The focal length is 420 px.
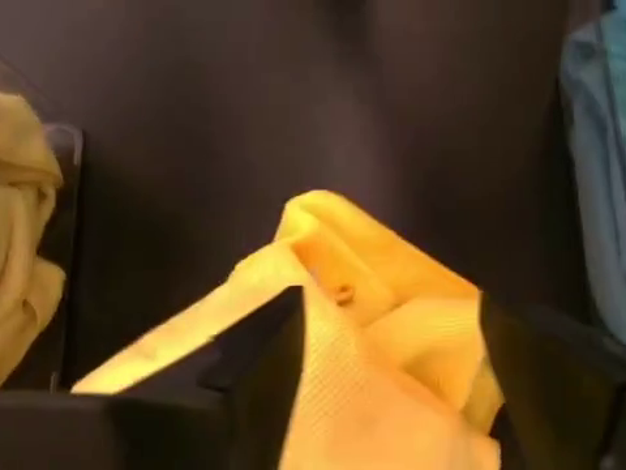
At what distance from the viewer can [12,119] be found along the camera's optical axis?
270 millimetres

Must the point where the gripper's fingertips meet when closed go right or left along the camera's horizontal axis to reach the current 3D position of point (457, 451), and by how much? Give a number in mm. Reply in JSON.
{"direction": "right", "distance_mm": 31}

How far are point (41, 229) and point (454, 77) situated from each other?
0.282 metres

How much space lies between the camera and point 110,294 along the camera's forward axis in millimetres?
276

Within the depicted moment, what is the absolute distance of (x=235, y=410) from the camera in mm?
62

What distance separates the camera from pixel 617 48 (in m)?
0.184

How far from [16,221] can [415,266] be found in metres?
0.230

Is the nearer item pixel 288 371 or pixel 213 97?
pixel 288 371

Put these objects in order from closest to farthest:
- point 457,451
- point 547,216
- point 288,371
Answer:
1. point 288,371
2. point 457,451
3. point 547,216

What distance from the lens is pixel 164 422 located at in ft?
0.145

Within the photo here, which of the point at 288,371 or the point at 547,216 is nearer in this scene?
the point at 288,371

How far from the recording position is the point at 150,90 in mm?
331

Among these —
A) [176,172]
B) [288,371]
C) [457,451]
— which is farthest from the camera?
[176,172]

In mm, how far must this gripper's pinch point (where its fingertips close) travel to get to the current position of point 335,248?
114

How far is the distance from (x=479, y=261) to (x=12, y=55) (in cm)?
42.1

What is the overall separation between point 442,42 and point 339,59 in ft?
0.232

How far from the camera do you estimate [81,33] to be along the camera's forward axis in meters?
0.376

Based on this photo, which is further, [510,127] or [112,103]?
[112,103]

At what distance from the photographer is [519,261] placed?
21.5 cm

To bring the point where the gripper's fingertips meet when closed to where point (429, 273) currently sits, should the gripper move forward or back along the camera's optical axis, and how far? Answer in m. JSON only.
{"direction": "forward", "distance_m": 0.105}

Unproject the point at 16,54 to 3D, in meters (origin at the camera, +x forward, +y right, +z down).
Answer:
(0.389, -0.253, -0.155)

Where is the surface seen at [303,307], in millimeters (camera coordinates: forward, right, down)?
(102, -2, 17)

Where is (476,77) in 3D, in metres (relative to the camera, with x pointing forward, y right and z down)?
(0.260, 0.104, -0.100)

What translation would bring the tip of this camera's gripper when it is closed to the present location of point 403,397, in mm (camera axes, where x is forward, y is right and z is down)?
(42, 12, 39)

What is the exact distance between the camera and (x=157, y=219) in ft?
0.942

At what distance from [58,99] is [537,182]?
360 mm

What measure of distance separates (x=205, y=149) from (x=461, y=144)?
169 mm
